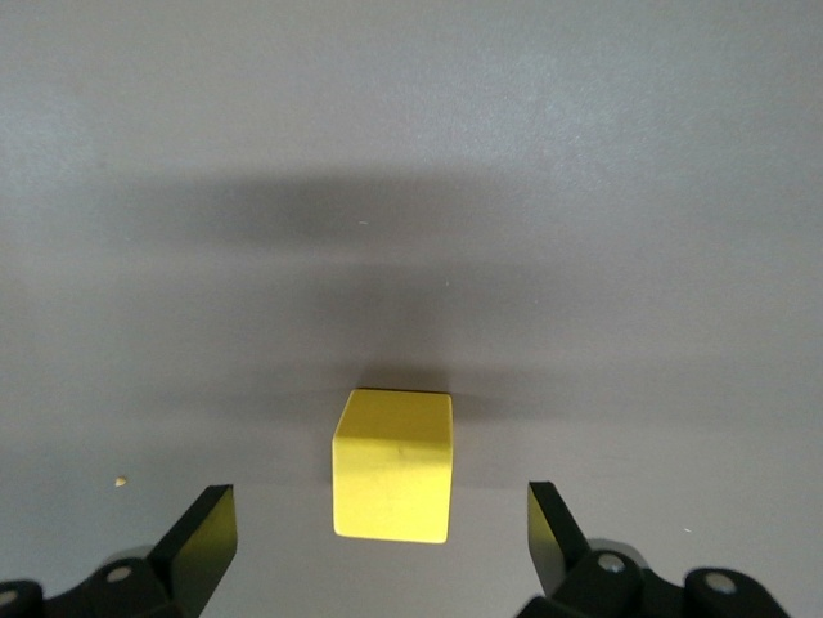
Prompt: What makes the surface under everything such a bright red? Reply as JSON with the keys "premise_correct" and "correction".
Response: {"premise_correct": false, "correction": "The surface is grey, not bright red."}

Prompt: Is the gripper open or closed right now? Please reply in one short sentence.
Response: The gripper is open.

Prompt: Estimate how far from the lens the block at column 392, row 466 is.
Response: 7.8 inches

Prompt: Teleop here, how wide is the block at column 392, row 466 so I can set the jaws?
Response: 1.9 inches

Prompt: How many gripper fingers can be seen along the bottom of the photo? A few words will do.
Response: Two gripper fingers

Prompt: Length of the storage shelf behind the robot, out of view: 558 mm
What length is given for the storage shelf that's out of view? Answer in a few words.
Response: 558 mm

